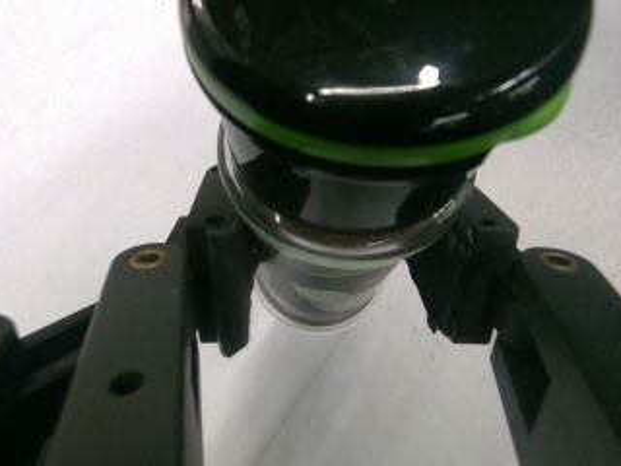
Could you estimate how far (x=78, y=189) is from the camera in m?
0.20

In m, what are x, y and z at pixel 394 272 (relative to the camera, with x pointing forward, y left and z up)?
(0.195, -0.039, -0.018)

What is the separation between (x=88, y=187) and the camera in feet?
0.65

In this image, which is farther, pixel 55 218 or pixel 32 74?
pixel 32 74

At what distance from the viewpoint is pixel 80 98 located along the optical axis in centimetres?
21.7

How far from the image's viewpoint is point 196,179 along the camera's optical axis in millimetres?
205

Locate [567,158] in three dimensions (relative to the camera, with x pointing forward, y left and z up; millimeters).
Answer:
(233, -141, 41)

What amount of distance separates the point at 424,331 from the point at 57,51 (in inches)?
9.55

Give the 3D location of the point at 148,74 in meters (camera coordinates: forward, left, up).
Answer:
(0.228, 0.089, 0.087)

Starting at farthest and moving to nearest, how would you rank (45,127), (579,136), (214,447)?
(579,136)
(45,127)
(214,447)

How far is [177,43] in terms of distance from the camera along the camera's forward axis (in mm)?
240

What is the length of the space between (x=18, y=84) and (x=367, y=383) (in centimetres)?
23.1

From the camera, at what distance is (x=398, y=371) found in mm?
177

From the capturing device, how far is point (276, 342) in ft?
0.58

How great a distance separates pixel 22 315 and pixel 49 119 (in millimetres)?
101

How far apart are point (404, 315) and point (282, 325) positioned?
54 mm

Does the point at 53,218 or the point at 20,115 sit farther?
the point at 20,115

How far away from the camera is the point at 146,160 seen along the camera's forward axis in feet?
0.68

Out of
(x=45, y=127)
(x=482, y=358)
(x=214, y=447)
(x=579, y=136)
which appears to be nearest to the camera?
(x=214, y=447)

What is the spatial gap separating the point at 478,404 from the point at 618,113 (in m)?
0.20

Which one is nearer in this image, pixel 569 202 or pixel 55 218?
pixel 55 218

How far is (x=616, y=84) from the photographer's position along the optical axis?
0.853ft

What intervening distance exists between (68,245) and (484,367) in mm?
190
